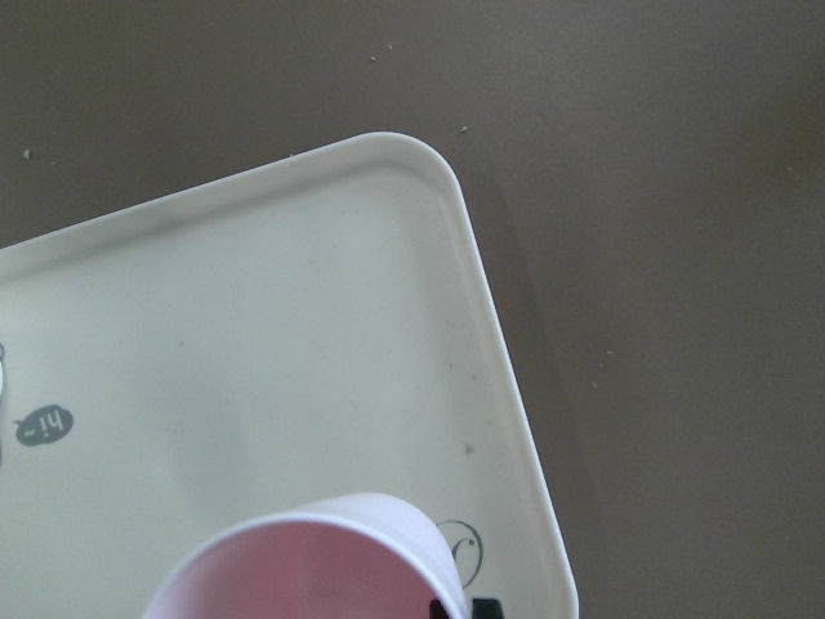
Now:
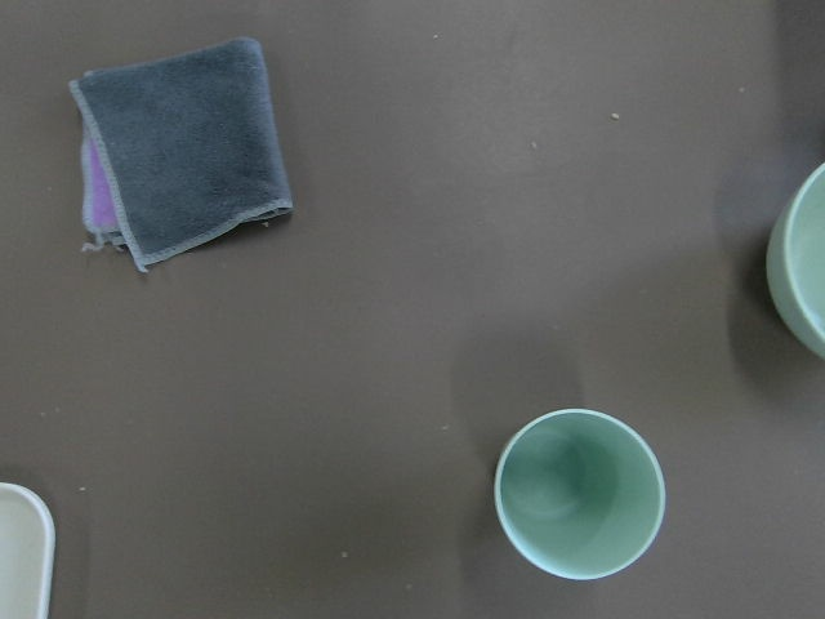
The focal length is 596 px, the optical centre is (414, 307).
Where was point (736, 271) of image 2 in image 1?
out of view
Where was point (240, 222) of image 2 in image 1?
out of view
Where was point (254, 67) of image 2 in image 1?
out of view
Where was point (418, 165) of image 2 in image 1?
out of view
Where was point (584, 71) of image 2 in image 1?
out of view
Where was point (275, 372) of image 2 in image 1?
out of view
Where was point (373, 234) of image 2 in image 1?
out of view
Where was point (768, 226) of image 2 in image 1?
out of view
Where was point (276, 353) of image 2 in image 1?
out of view
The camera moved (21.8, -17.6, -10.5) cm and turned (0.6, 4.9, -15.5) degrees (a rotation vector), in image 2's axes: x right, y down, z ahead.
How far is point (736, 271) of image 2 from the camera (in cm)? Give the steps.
Match in image 1: out of view, so can't triangulate
Depth by eye ≈ 37.3 cm
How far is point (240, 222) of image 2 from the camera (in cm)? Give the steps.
Match in image 1: out of view, so can't triangulate
Depth by eye ≈ 37.2 cm
